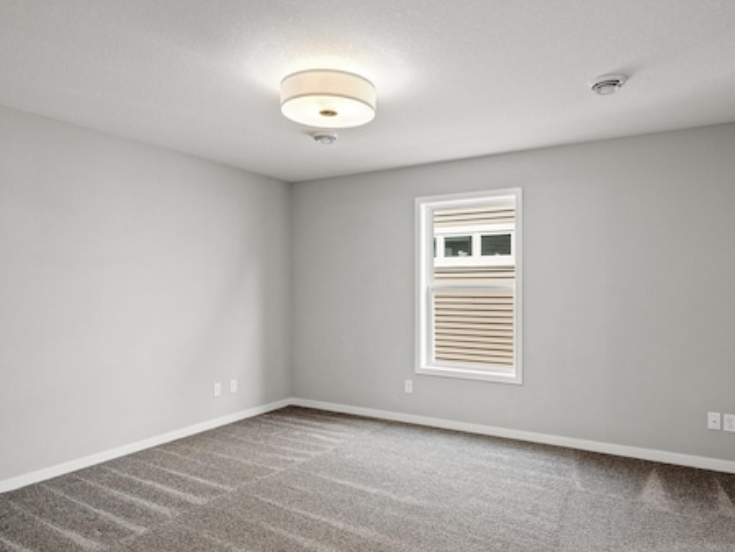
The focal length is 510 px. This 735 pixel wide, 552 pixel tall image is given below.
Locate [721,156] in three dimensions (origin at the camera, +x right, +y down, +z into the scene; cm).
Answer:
(252, -85, 364)

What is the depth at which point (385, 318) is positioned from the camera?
16.9 feet

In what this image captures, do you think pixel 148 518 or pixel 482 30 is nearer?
pixel 482 30

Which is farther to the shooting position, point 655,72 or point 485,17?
point 655,72

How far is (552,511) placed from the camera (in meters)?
2.98

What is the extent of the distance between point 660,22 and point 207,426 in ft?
14.7

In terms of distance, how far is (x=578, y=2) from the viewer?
84.5 inches

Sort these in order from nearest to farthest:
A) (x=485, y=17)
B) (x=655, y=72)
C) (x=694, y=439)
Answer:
(x=485, y=17), (x=655, y=72), (x=694, y=439)

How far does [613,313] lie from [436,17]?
110 inches

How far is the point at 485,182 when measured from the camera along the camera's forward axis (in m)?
4.64

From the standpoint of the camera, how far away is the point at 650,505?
3046 mm

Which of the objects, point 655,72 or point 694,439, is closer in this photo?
point 655,72

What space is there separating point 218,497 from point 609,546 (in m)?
2.27

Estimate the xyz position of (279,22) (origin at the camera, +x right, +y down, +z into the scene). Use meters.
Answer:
(-0.39, -1.13, 2.34)

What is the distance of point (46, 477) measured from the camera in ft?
11.7

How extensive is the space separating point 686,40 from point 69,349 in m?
4.25

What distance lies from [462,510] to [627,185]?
2.72m

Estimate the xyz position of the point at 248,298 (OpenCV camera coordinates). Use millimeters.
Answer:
(-1204, 236, 5222)

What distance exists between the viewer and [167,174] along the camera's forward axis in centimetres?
446

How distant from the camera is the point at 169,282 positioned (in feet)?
14.6

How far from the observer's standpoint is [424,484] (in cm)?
342

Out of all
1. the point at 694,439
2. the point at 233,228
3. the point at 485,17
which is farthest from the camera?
the point at 233,228

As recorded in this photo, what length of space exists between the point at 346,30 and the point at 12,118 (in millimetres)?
2487
